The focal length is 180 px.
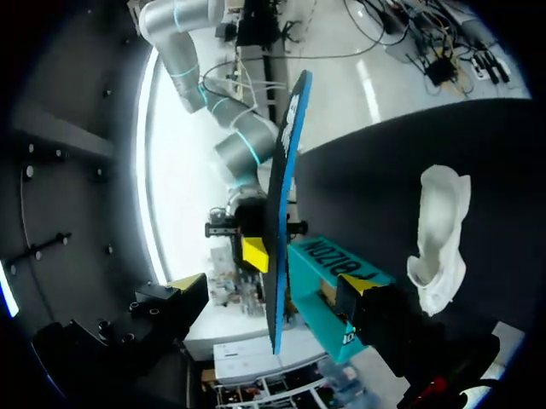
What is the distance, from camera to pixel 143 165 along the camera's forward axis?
2333 millimetres

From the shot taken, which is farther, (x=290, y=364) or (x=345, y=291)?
(x=290, y=364)

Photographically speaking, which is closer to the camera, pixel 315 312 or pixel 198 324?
pixel 315 312

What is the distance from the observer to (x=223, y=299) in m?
3.218

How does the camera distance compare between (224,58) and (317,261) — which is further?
(224,58)

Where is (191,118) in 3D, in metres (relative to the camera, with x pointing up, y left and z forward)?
(1.612, 1.449, 2.628)

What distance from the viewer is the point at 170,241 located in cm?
282.8

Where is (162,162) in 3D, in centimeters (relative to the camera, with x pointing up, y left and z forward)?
(82.4, 193.7, 262.1)

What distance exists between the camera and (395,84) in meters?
0.807

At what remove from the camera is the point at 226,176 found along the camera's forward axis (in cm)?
36.4

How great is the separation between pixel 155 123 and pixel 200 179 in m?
1.462

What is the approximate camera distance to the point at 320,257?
0.559 meters

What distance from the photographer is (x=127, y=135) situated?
2.090 metres

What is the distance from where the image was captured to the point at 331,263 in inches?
20.07

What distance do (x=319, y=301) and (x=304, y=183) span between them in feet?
1.799

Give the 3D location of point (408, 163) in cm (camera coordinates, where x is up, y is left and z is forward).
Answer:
(10.3, -29.6, 30.7)

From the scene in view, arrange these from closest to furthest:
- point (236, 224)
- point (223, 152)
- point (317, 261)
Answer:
point (236, 224), point (223, 152), point (317, 261)

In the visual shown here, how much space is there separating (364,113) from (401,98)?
417 millimetres

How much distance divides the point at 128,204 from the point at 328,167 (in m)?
3.096

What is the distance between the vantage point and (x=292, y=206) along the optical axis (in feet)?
10.139

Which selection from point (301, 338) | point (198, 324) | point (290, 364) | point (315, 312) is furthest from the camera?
point (198, 324)

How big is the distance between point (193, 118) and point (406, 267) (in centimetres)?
337.3

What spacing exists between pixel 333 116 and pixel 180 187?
254.5 centimetres
